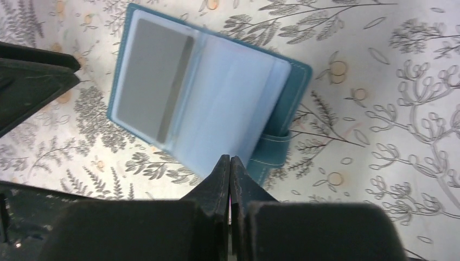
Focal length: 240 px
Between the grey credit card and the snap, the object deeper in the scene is the grey credit card.
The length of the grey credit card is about 3.3 in.
